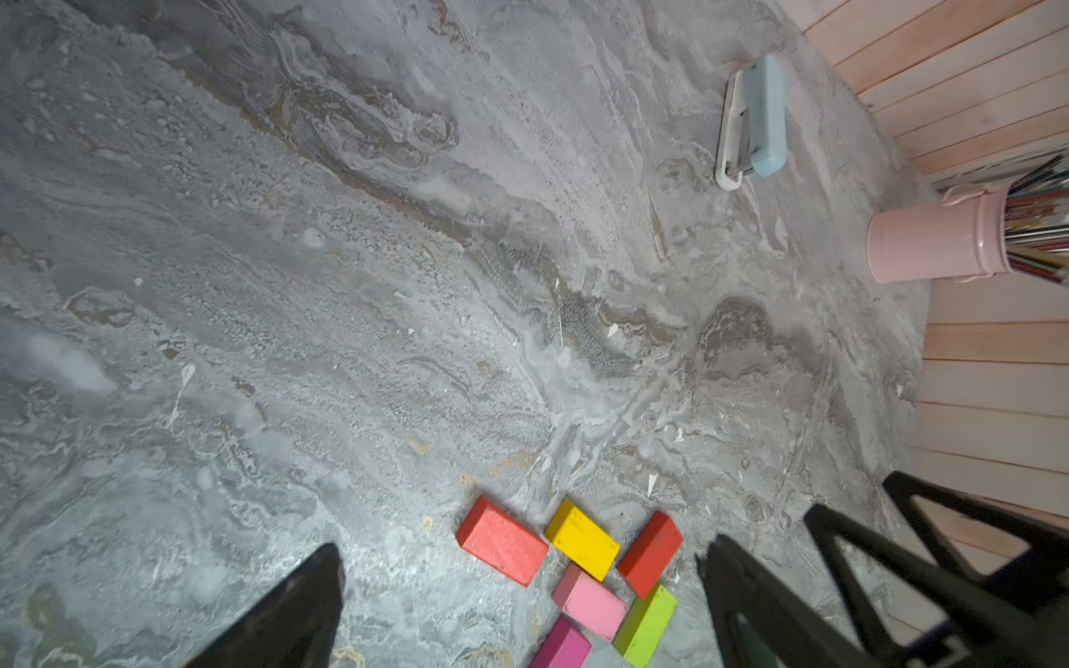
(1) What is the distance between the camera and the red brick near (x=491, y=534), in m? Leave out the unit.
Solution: 0.242
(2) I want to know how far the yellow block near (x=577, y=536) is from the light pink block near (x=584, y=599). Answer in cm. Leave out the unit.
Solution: 4.6
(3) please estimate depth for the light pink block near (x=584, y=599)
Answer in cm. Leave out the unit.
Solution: 27.7
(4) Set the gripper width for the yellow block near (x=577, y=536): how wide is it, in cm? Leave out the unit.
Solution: 2.9
